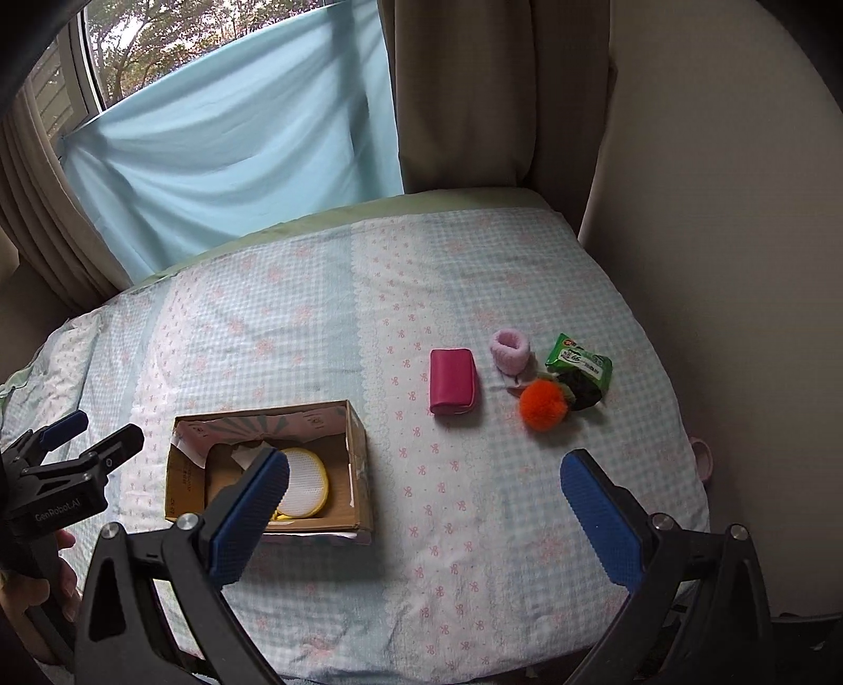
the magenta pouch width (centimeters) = 7.6
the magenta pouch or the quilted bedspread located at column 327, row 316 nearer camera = magenta pouch
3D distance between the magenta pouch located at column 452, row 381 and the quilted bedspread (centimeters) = 29.1
